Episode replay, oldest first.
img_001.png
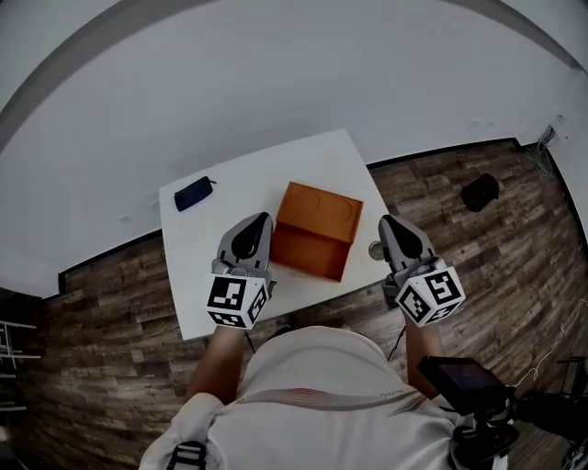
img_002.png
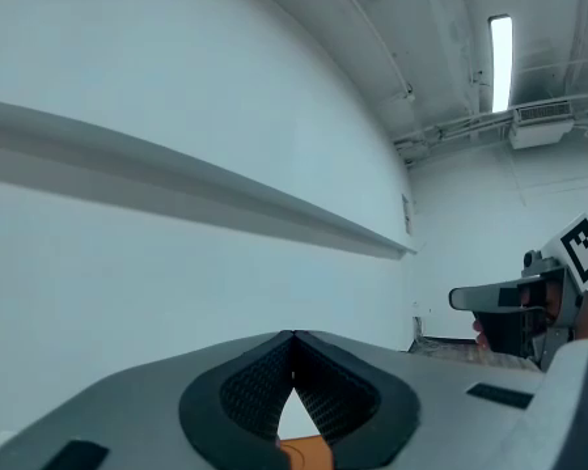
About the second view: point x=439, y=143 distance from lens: 266 cm.
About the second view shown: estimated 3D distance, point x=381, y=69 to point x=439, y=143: 183 cm.
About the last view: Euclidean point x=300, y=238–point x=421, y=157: 315 cm.
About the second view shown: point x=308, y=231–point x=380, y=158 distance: 141 cm.
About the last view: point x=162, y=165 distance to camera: 55 cm.
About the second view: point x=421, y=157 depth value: 294 cm.
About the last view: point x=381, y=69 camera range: 160 cm.
